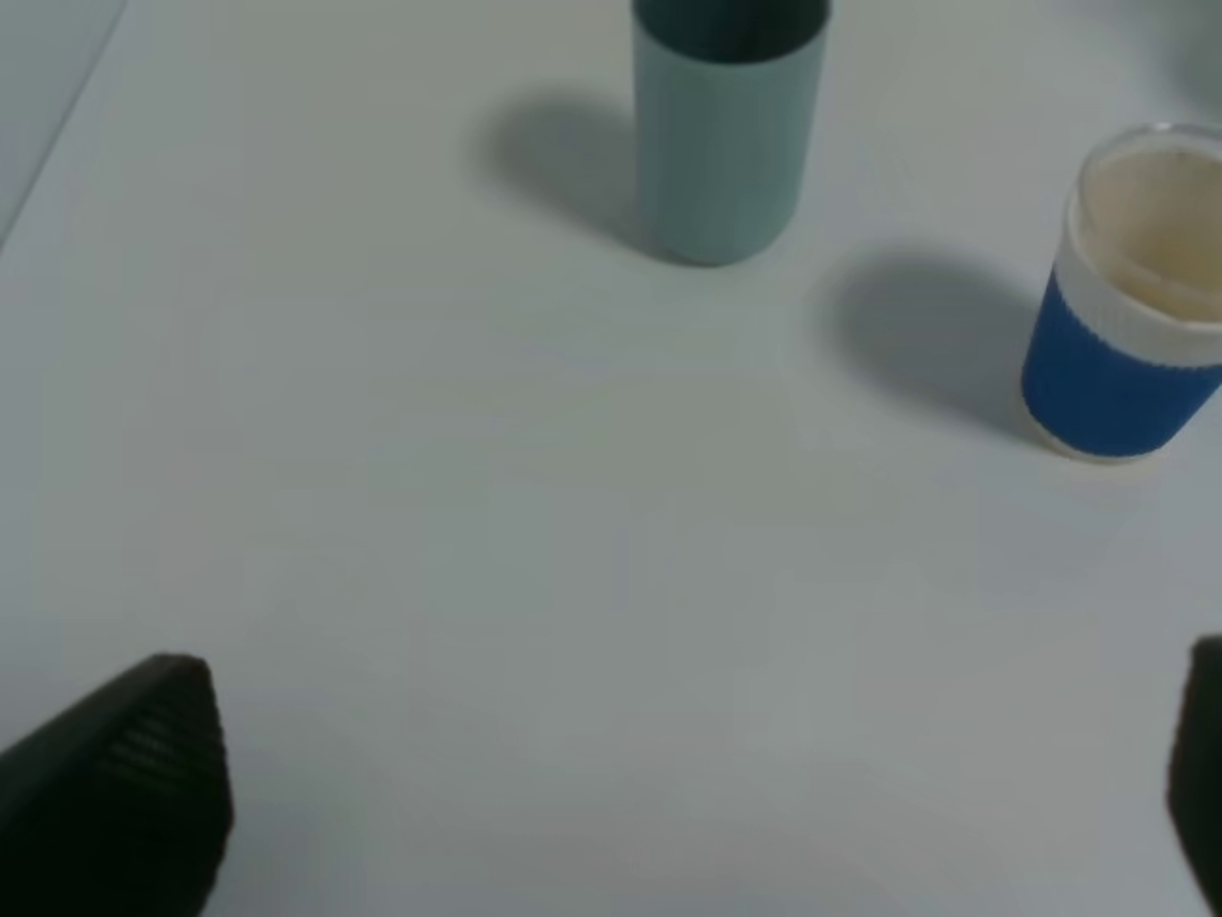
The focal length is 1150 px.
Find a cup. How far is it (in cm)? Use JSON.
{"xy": [728, 67], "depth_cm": 35.9}
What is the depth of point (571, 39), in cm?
51.5
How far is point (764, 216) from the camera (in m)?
0.426
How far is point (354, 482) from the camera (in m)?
0.395
